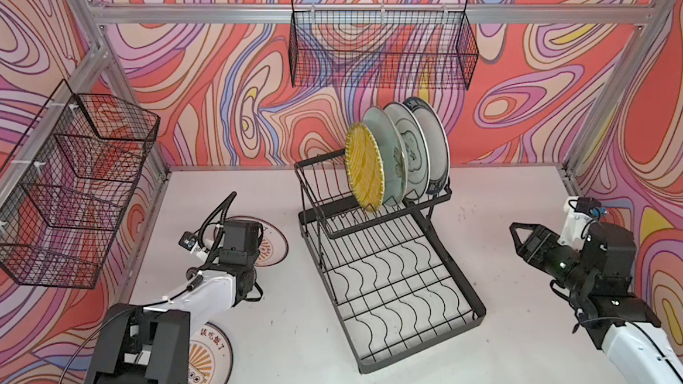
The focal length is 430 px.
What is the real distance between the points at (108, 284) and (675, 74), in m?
1.305
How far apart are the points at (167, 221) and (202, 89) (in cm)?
35.2
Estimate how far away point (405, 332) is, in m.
0.910
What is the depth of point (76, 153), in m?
0.780
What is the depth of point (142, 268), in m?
1.030
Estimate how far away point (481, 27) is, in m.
0.972
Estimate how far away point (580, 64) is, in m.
1.031
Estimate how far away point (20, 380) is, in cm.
73.4
